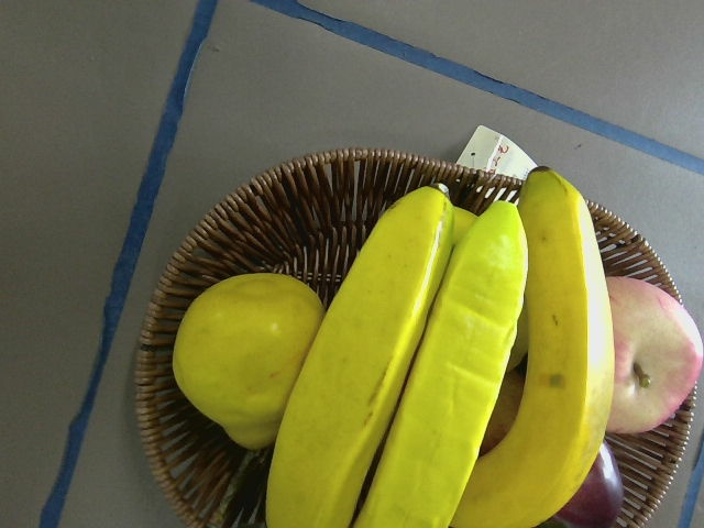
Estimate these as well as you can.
**Teleop here, how wide is the round yellow lemon-like fruit @ (237,353) so I can set the jaws? Answer in millimeters. Tell me briefly.**
The round yellow lemon-like fruit @ (237,353): about 55 mm.

**Is it the ridged yellow starfruit or the dark purple fruit @ (600,502) that's farther from the camera? Tell me briefly.**
The dark purple fruit is further.

**What's the camera depth reading for the round yellow lemon-like fruit @ (237,353)? Answer in millimeters. Tell me briefly.**
It's 208 mm away.

